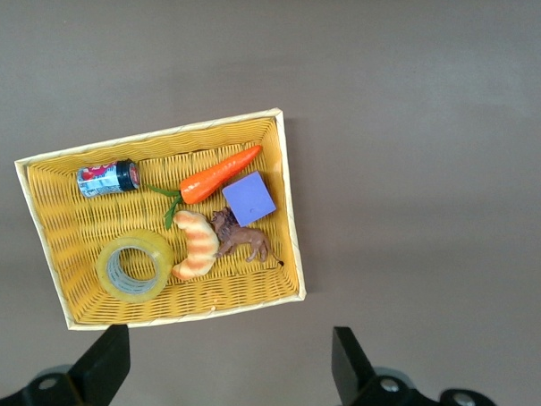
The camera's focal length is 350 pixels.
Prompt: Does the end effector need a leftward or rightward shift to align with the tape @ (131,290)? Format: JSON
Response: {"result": "left"}

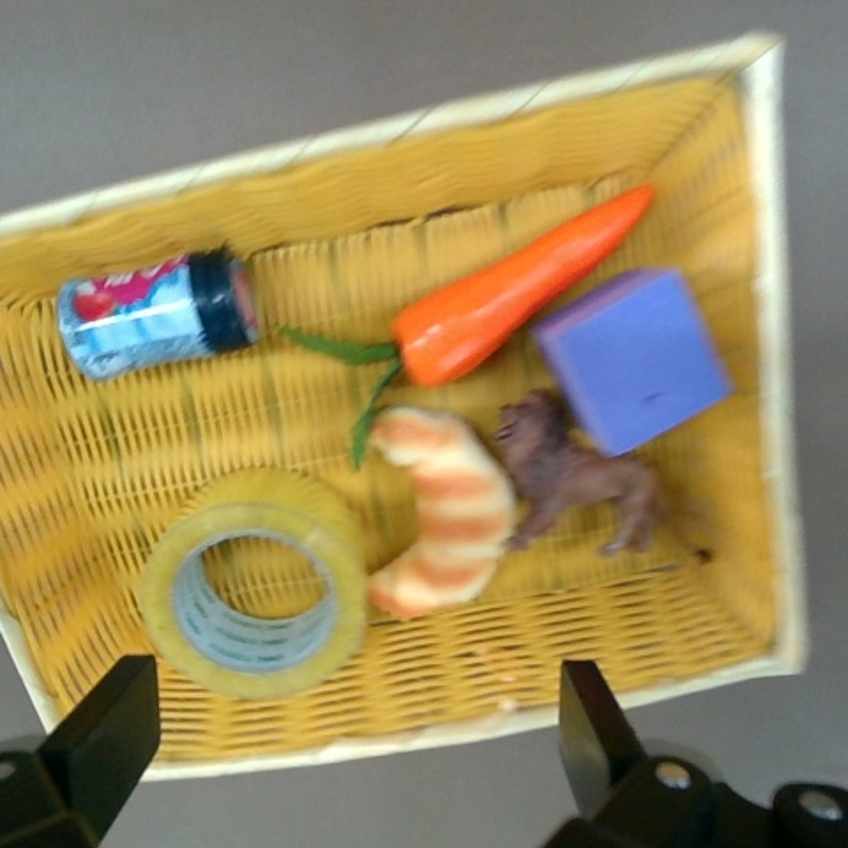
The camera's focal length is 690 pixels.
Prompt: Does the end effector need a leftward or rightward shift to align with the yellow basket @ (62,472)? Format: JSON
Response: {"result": "left"}

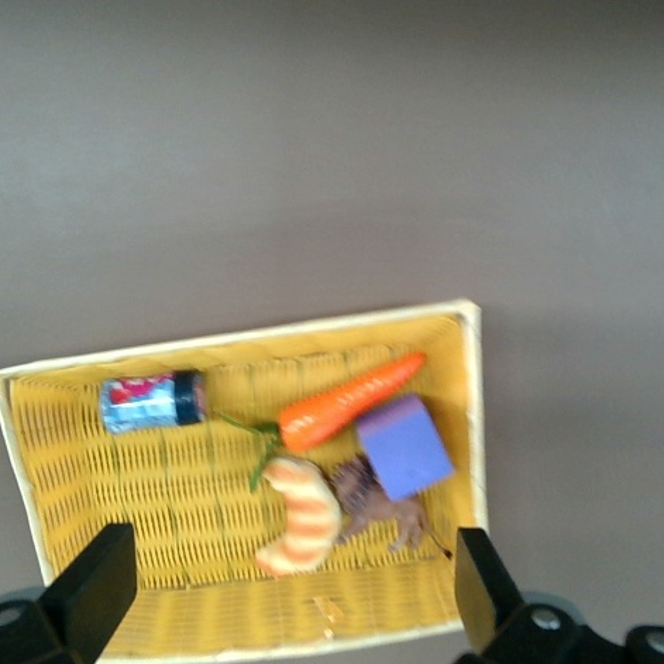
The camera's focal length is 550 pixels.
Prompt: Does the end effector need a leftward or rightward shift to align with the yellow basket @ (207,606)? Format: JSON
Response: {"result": "left"}

